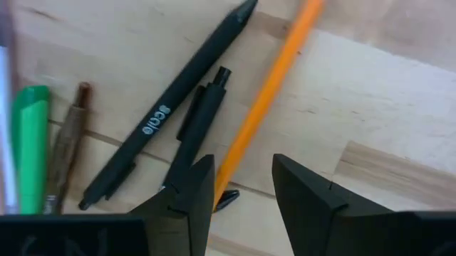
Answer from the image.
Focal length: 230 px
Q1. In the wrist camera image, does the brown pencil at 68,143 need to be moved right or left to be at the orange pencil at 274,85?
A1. right

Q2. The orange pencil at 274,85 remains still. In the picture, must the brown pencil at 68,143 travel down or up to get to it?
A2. up

